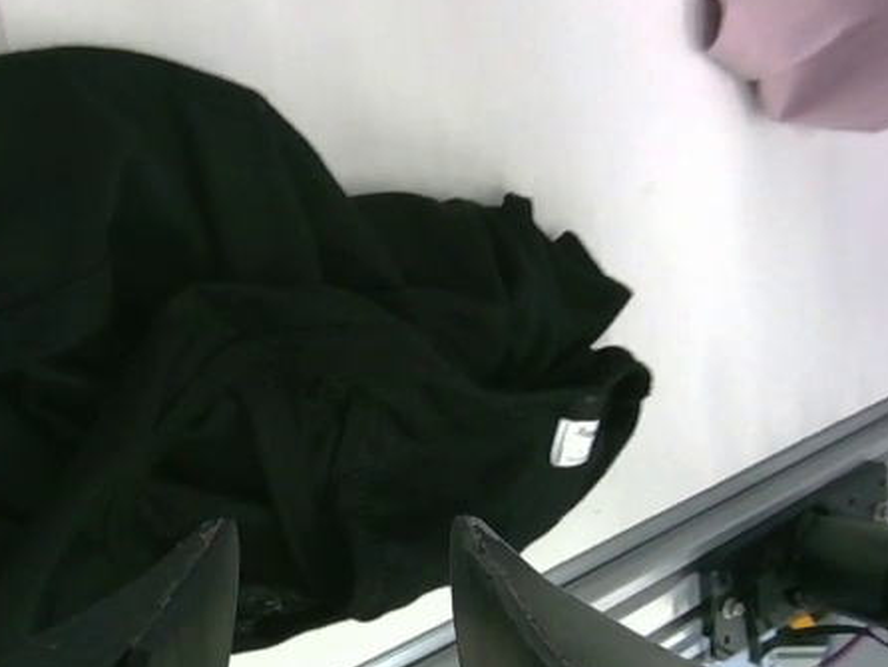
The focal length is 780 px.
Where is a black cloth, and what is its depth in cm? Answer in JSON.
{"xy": [54, 311], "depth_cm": 19.8}
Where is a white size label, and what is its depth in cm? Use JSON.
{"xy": [576, 435], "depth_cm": 28.9}
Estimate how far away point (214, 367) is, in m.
0.230
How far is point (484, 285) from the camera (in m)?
0.272
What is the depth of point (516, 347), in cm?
28.2
